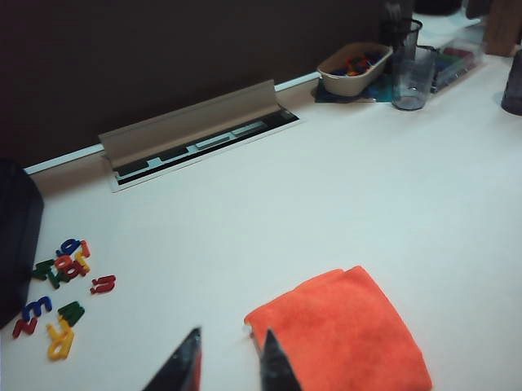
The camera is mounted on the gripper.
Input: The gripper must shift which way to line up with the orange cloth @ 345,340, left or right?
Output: Relative to my fingers, the orange cloth is on my right.
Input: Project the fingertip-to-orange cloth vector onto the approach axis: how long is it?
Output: The remaining forward travel before the fingers are even with the orange cloth is 177 mm.
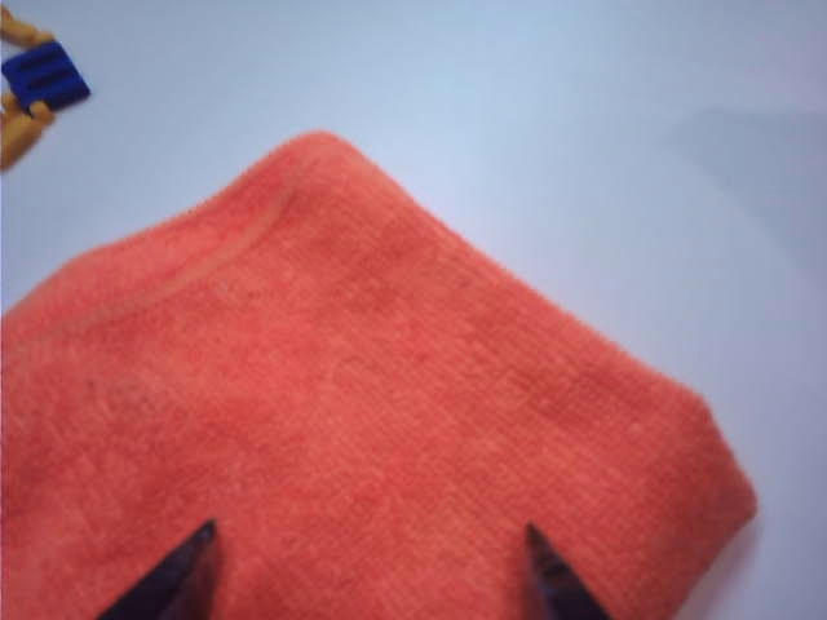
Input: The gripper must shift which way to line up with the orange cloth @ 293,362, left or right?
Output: Relative to my fingers, the orange cloth is on my left.
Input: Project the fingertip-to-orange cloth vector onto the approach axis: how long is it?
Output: The remaining forward travel before the fingers are even with the orange cloth is 55 mm.
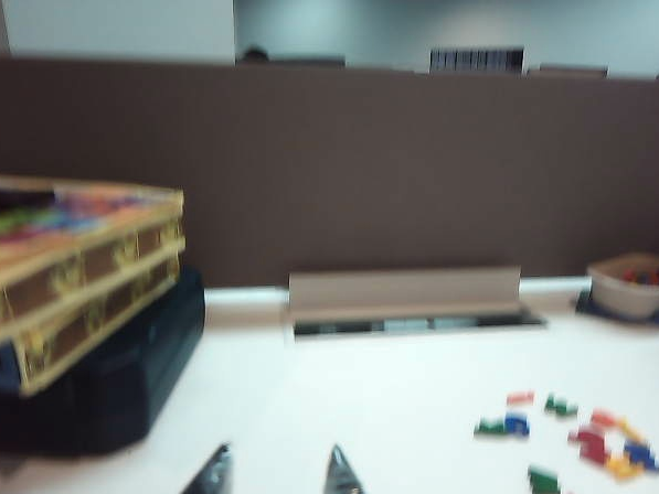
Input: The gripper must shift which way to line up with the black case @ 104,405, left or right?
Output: Relative to my fingers, the black case @ 104,405 is on my left.
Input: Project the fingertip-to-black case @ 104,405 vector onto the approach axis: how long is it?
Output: The remaining forward travel before the fingers are even with the black case @ 104,405 is 252 mm.
